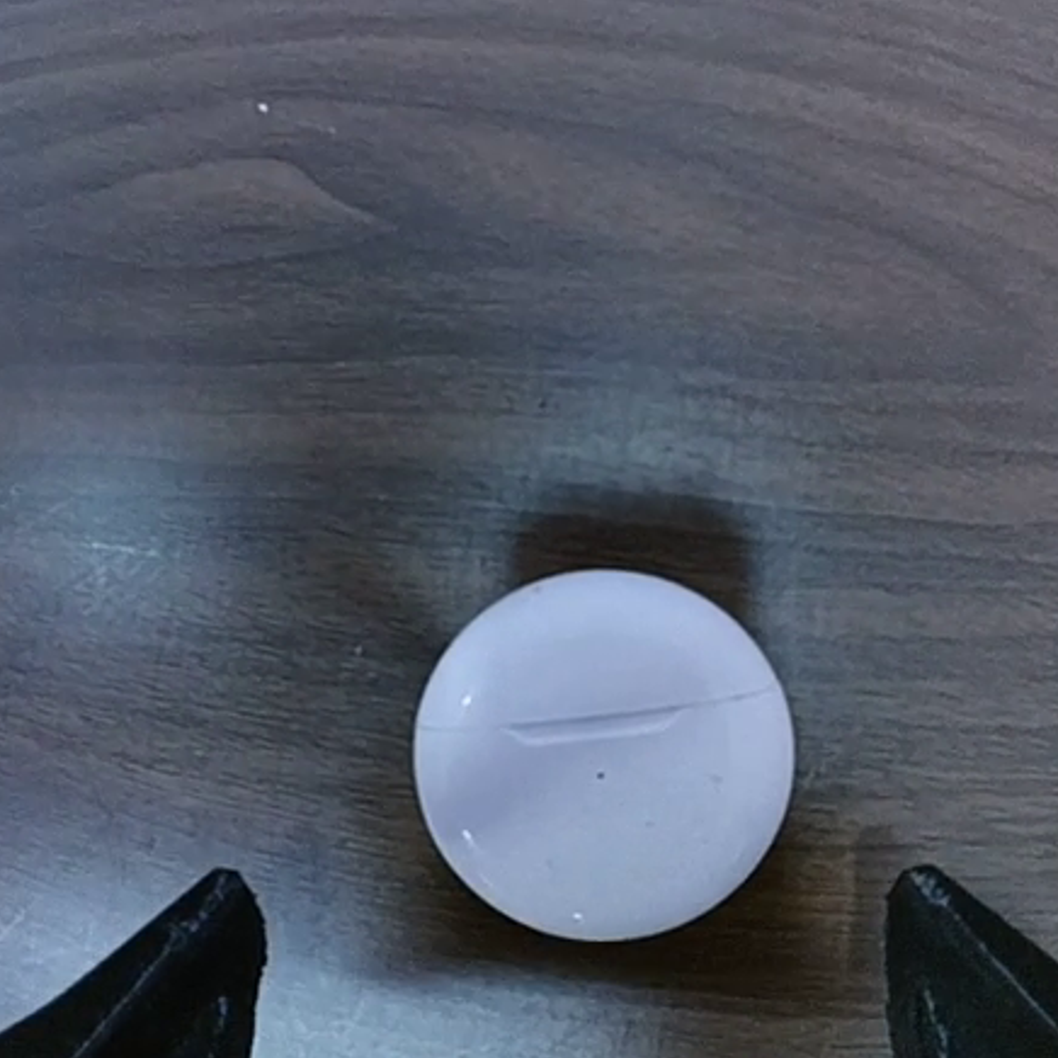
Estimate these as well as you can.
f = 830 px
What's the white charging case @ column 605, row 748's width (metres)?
It's about 0.048 m across.
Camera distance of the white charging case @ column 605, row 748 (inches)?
I'd say 3.8 in.
